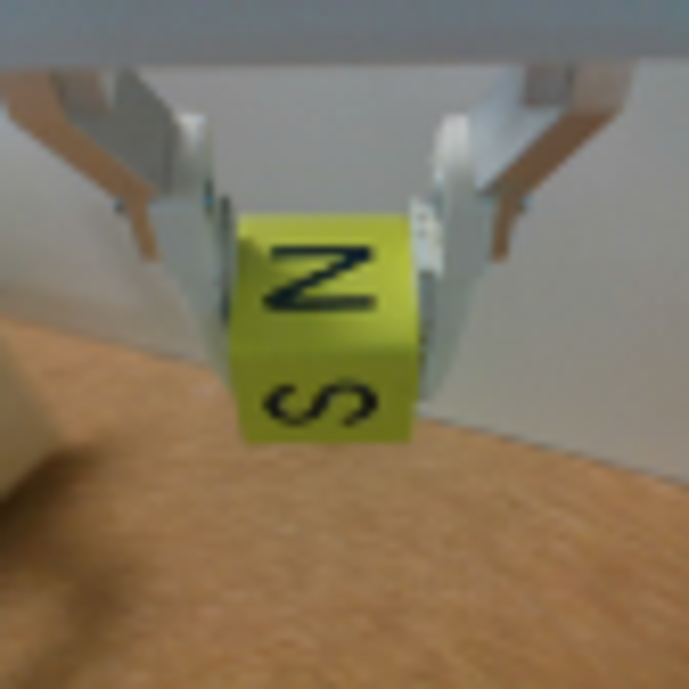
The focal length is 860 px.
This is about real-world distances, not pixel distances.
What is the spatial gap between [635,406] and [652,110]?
14.0 centimetres

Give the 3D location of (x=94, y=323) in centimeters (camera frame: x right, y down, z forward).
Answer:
(-17.6, -1.5, 59.0)

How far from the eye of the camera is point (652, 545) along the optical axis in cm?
37.2

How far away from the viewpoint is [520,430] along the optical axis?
1.412 ft

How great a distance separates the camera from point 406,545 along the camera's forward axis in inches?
15.70

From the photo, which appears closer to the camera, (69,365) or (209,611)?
(209,611)

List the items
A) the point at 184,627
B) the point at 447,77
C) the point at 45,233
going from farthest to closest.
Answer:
the point at 45,233, the point at 184,627, the point at 447,77

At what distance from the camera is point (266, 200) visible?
0.419m

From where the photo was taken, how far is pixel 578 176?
322 mm

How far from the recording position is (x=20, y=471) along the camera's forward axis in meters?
0.479

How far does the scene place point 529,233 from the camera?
0.349m

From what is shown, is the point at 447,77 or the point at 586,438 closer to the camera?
the point at 447,77

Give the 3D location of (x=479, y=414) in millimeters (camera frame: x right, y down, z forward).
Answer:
(64, 35, 438)

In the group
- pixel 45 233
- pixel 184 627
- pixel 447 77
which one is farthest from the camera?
pixel 45 233

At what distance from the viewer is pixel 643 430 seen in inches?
15.29

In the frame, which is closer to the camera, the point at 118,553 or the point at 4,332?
the point at 118,553

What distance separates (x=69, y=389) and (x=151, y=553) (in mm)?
169

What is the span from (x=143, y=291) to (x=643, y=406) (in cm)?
30.3

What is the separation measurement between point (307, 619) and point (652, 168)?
0.233 meters

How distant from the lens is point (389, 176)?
1.210 feet

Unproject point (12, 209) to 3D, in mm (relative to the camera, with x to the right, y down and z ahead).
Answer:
(-214, -86, 546)

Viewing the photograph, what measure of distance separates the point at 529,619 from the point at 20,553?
26.5 centimetres

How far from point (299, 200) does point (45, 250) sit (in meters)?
0.229
